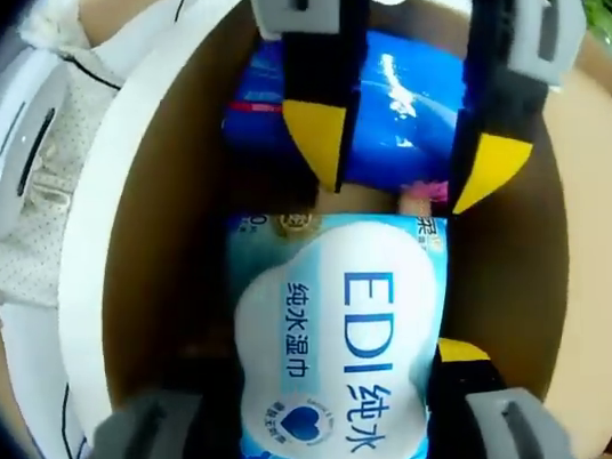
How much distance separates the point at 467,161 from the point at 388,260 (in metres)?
0.044

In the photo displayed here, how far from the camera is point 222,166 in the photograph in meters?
0.127

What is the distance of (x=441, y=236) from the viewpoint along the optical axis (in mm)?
85

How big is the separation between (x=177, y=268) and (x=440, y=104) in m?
0.149

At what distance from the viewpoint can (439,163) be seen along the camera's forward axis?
9.6 centimetres

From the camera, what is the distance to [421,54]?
104 mm

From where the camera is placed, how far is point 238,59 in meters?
0.103

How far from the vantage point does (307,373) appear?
0.214 ft

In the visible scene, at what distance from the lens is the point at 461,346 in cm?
7.2

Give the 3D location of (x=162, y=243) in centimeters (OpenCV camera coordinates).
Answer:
(-5.7, 0.5, 8.2)

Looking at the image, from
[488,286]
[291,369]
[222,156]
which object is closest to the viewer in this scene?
[291,369]

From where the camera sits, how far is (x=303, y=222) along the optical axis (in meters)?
0.090

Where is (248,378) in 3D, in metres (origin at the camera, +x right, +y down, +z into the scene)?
(-0.020, 0.049, 0.066)

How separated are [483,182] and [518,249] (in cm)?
4.2

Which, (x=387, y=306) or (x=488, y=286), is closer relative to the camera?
(x=387, y=306)

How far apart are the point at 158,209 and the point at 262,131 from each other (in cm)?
5.6

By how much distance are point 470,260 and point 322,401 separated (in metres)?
0.107

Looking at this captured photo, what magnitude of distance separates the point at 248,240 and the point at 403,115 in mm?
87

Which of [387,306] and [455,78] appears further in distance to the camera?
[455,78]

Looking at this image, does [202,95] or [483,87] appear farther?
[202,95]

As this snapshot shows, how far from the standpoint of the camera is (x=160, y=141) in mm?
68

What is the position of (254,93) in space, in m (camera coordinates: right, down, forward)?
(-0.026, -0.064, 0.099)

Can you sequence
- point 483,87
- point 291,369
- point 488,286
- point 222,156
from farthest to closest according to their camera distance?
point 222,156 → point 488,286 → point 291,369 → point 483,87
